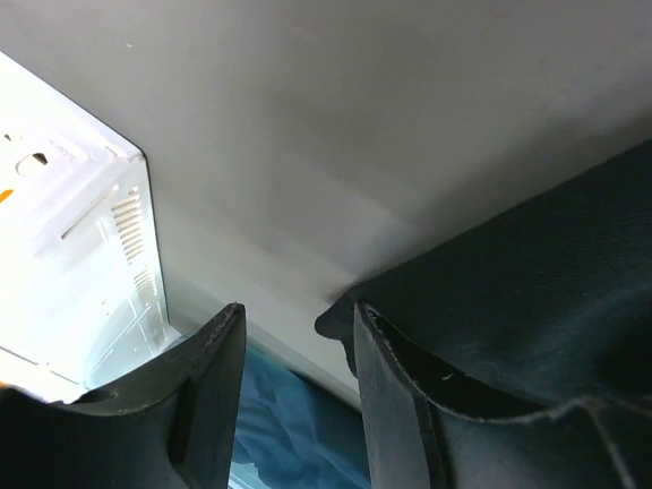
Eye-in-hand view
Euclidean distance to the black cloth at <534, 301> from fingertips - 74 mm
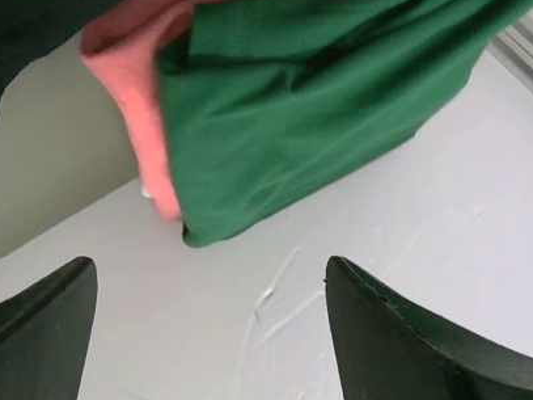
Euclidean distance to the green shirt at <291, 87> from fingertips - 92 mm
